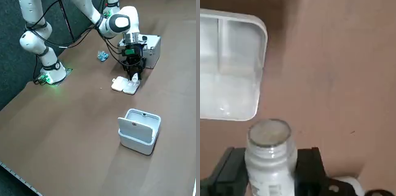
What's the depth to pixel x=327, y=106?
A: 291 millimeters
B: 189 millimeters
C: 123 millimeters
A
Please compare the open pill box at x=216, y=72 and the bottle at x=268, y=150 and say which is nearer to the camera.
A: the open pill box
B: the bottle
B
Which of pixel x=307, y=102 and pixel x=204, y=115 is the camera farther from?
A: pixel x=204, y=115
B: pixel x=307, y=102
B
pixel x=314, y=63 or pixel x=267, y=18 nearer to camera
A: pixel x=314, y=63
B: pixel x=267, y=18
B
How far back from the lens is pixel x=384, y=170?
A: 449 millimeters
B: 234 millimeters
A
